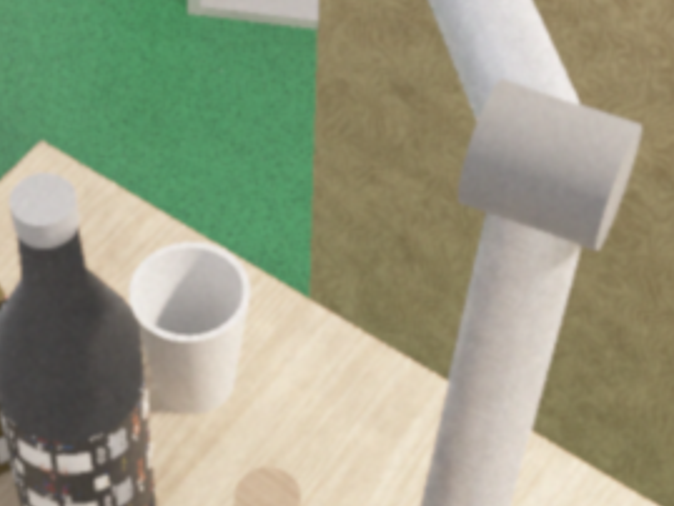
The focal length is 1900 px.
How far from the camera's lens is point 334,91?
1.642 m

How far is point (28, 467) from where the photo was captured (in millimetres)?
990

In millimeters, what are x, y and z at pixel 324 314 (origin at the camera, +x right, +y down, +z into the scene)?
(-8, 38, 1187)

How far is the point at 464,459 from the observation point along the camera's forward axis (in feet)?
2.813

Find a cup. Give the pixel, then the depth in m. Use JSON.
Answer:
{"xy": [191, 306], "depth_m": 1.136}

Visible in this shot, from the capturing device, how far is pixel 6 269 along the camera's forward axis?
3.939 feet

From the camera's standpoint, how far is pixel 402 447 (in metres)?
1.133

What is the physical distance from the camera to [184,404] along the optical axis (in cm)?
113.2

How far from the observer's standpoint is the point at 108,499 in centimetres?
101.4

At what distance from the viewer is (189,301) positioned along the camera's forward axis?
1.132m
